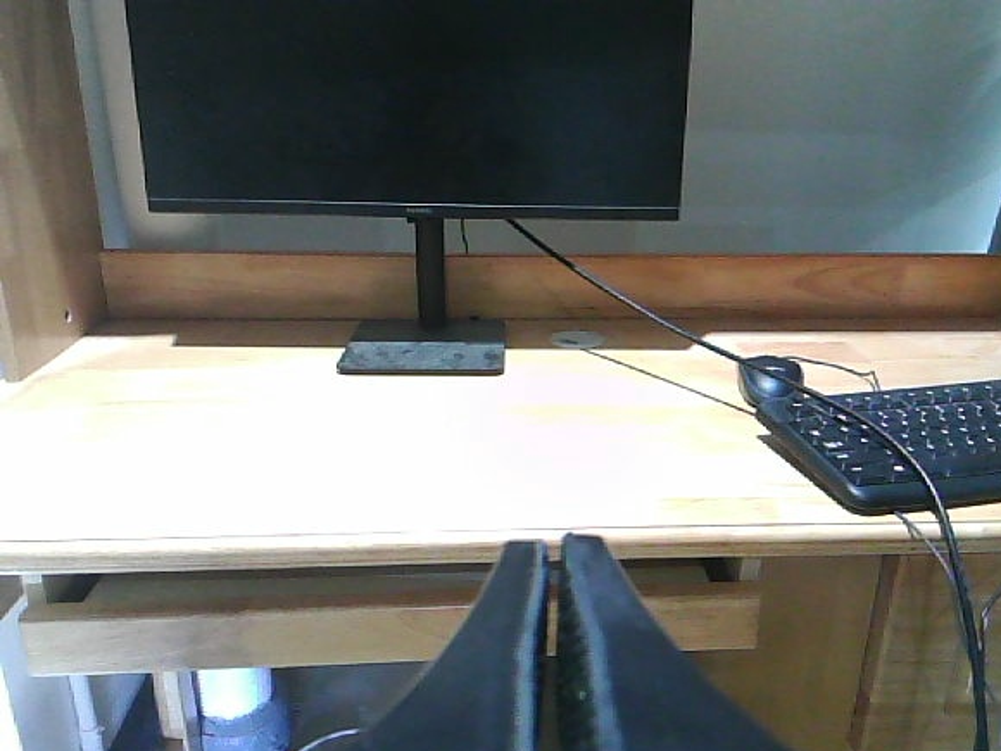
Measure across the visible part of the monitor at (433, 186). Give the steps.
True size ≈ 53.5 cm
Edge pixels: (144, 186), (680, 186)
Size in pixels = 680 - 144 = 536 px
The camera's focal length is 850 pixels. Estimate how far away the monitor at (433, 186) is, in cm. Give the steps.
Distance = focal length * true size / size in pixels = 850 * 53.5 / 536 = 84.8 cm
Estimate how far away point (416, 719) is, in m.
0.074
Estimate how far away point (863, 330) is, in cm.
107.9
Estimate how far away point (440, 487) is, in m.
0.660
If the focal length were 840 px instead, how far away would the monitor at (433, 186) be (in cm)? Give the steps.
Distance = focal length * true size / size in pixels = 840 * 53.5 / 536 = 83.8 cm
